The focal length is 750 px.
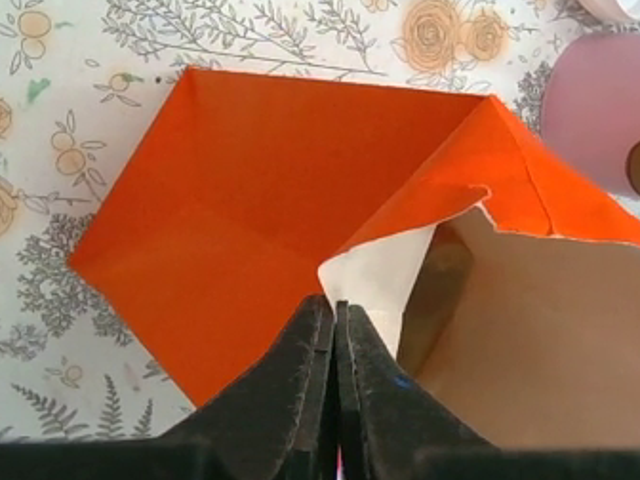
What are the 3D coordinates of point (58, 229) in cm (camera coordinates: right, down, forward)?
(-11.9, -0.5, 34.2)

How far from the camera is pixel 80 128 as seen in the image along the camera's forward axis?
0.337 meters

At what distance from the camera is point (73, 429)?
0.368m

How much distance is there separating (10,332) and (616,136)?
34.3 cm

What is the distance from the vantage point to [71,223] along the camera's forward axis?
0.345 metres

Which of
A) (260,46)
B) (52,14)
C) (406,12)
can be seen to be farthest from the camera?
(406,12)

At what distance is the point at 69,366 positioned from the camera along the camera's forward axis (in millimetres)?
360

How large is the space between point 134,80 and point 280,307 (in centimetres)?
17.9

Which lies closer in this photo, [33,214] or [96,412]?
[33,214]

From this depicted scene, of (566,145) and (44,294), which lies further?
(566,145)

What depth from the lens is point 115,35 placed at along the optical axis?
335 millimetres

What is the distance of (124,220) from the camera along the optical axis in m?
0.325

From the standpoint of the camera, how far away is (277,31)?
1.225 ft

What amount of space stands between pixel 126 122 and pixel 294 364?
0.871ft

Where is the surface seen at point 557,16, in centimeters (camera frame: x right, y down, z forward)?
(15.1, -14.2, 46.7)

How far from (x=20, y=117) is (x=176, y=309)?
0.125 m

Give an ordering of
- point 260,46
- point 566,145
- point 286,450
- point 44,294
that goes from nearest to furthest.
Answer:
point 286,450, point 44,294, point 260,46, point 566,145

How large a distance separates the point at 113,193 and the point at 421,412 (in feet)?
0.924

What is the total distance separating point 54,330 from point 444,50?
25.9cm

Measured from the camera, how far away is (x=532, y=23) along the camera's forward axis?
457 millimetres

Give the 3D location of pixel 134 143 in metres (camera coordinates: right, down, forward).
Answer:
(-0.086, -0.045, 0.350)

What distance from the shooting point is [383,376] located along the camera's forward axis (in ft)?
0.331

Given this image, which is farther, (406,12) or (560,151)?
(560,151)
